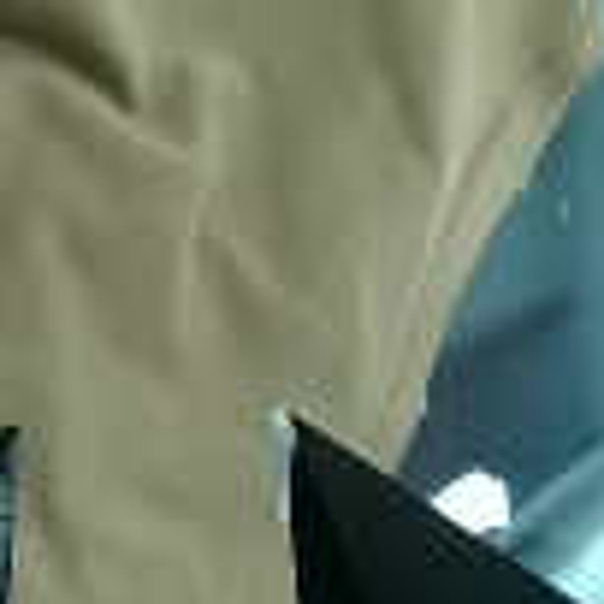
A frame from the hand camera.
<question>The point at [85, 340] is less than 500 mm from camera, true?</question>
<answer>Yep.</answer>
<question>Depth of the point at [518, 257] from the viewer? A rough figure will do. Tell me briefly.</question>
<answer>It's roughly 559 mm from the lens.</answer>
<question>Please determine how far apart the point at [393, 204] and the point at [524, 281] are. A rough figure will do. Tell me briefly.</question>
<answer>The distance is about 115 mm.</answer>
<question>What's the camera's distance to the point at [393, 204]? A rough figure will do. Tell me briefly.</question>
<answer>465 mm.</answer>
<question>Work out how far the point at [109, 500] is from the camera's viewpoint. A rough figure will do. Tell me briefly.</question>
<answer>Somewhere near 371 mm.</answer>
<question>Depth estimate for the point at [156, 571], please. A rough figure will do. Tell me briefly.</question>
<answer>390 mm from the camera.</answer>
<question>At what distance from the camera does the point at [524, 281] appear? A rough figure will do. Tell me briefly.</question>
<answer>Somewhere near 563 mm.</answer>
